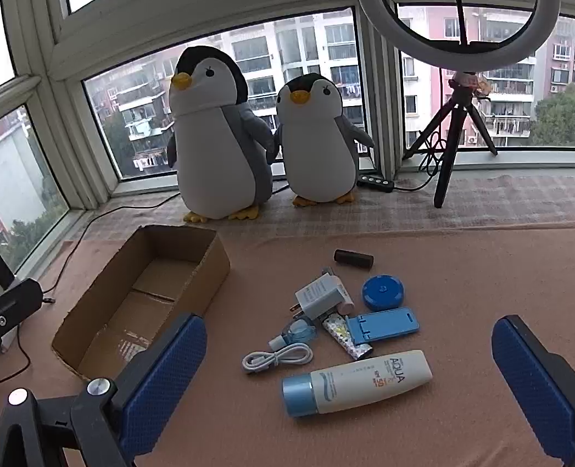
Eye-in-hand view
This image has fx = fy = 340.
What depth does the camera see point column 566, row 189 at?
454 mm
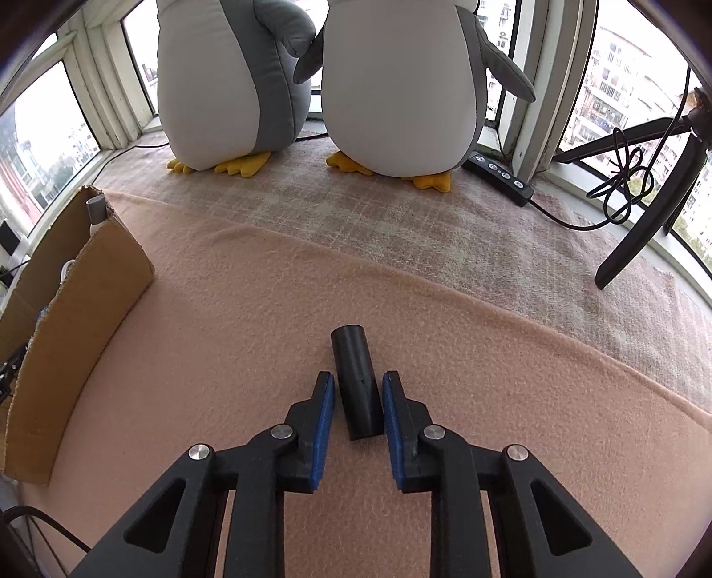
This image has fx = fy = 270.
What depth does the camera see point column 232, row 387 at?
130 mm
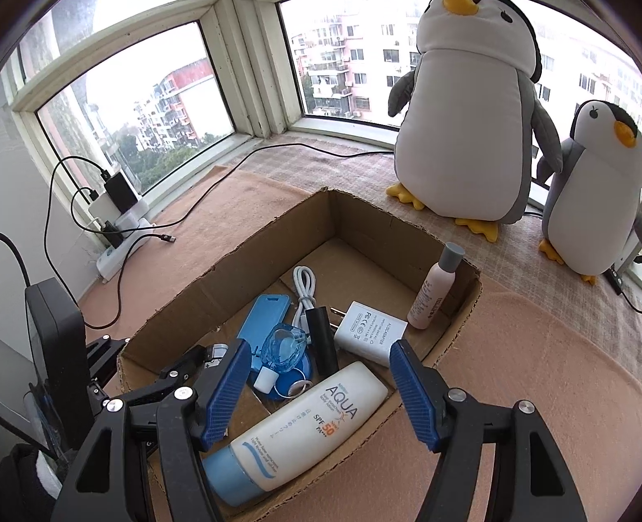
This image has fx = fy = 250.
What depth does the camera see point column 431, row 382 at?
77 mm
